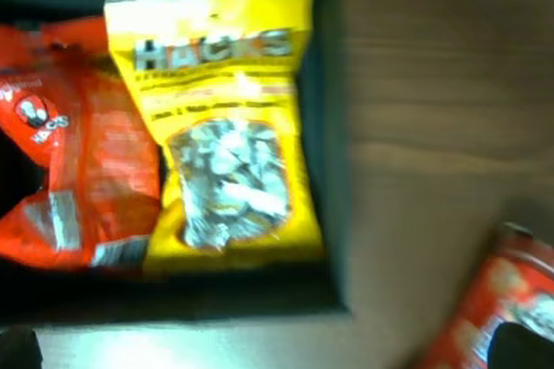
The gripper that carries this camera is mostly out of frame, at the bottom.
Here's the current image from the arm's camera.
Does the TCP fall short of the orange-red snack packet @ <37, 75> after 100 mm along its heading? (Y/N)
Y.

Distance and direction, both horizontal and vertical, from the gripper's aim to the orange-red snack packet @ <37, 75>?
Left: 119 mm, then up: 27 mm.

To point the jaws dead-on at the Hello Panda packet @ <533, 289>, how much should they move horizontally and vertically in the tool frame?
Right: 160 mm, then down: 90 mm.

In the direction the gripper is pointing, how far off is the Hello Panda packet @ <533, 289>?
~147 mm.

